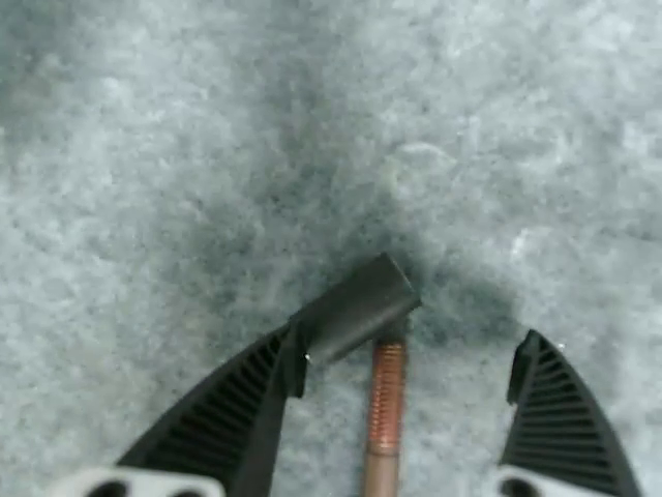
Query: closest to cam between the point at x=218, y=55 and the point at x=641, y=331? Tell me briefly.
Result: The point at x=641, y=331, by the look of it.
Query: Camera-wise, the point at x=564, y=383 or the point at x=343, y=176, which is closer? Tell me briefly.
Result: The point at x=564, y=383 is closer.
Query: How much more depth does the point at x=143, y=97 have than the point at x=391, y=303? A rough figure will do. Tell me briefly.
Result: My estimate is 3 centimeters.
